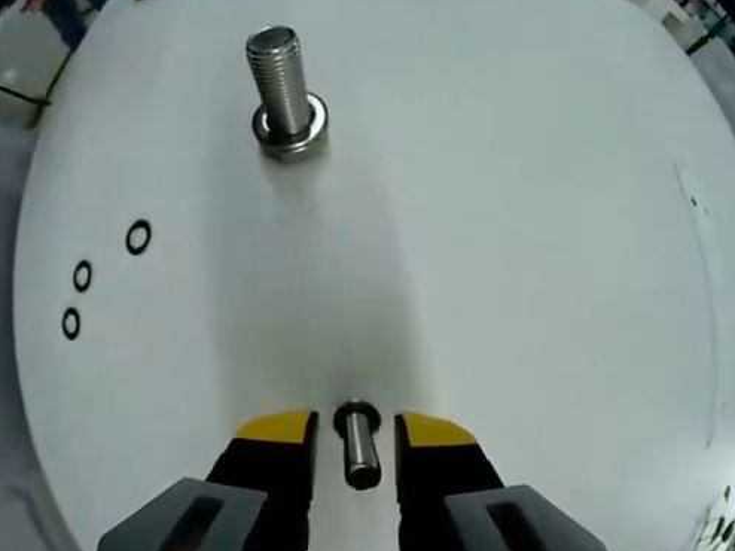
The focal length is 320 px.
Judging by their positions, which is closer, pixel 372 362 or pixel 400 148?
pixel 372 362

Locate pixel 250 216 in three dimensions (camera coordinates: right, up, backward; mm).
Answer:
(-55, 28, -140)

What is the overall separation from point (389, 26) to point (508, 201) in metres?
0.152

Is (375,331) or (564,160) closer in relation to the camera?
(375,331)

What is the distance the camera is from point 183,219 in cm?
13.8

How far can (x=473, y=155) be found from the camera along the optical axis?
0.510 ft

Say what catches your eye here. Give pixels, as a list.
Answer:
- small bolt (360, 457)

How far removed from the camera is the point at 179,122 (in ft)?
0.487

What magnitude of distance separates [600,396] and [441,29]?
0.266 m

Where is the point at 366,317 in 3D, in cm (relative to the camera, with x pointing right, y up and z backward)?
(0.0, -1.8, -13.5)

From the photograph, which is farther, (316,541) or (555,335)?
(555,335)

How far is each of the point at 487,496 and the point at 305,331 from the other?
9.7cm

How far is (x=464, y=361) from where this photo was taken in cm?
13.5

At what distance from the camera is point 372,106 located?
0.157 m

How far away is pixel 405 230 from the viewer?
0.473 ft

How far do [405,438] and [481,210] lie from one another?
112mm

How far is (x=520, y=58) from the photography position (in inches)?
7.06

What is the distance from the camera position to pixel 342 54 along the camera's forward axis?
6.49 inches
